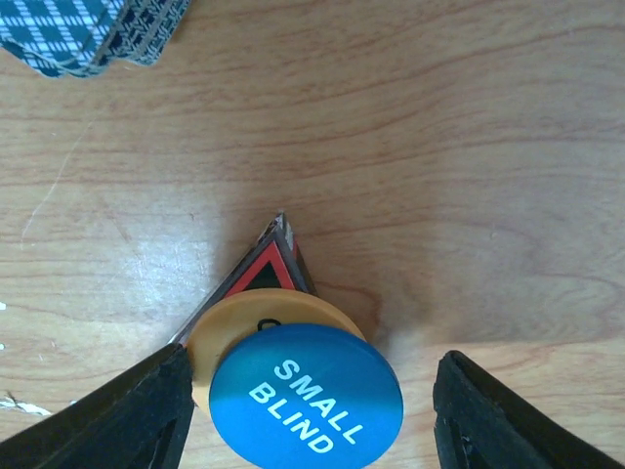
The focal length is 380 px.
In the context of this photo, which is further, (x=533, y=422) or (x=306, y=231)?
(x=306, y=231)

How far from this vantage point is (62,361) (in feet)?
0.38

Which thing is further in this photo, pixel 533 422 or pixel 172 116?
pixel 172 116

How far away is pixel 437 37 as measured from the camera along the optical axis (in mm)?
79

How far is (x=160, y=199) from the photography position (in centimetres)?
9.6

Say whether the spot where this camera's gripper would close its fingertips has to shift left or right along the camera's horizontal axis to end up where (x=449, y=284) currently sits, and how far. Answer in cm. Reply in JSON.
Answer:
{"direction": "right", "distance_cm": 3.4}

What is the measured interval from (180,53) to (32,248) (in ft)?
0.22

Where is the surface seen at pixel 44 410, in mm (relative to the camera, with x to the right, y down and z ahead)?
(-89, 59, 126)

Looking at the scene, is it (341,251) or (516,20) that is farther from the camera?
(341,251)

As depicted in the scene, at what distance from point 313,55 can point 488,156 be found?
45 millimetres

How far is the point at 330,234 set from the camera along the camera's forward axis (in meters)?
0.10

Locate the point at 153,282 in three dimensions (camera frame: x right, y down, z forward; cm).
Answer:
(-4.4, 1.4, 10.5)

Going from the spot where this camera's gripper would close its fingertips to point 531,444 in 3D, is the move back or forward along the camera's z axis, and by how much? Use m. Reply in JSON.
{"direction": "back", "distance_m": 0.040}

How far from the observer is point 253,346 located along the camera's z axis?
0.09m

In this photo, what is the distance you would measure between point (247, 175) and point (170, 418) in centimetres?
5.7

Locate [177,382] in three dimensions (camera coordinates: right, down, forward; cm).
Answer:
(-2.9, 3.3, 8.3)

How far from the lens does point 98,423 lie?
0.181ft

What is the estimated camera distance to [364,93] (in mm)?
84

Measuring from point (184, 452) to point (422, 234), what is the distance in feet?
0.35

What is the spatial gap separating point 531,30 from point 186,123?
77 mm

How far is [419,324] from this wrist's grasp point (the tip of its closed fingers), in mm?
30

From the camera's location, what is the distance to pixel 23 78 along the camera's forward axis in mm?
87

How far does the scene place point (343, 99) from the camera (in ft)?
0.28

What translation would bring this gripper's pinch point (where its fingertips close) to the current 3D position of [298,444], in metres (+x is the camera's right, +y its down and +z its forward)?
(-0.005, 0.021, 0.000)

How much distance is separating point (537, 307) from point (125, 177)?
0.11 meters
